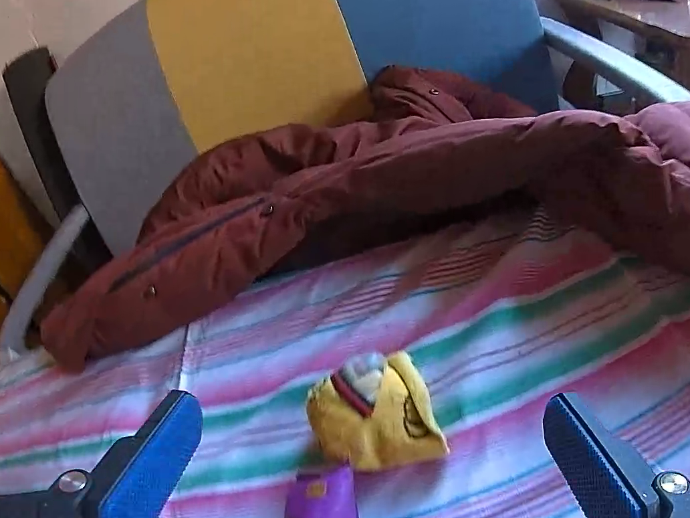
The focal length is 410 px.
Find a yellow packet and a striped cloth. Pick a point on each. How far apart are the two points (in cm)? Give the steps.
Yellow packet: pixel (384, 423), depth ≈ 19.9 cm
Striped cloth: pixel (541, 474), depth ≈ 18.7 cm
Difference in the image plane ≈ 8.9 cm
Depth difference = 19.9 - 18.7 = 1.2 cm
Straight-line distance = sqrt(difference in the image plane^2 + depth difference^2) = sqrt(8.9^2 + 1.2^2) = 9.0 cm
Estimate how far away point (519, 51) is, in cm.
68.1
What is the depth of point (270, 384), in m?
0.278
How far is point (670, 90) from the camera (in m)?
0.402
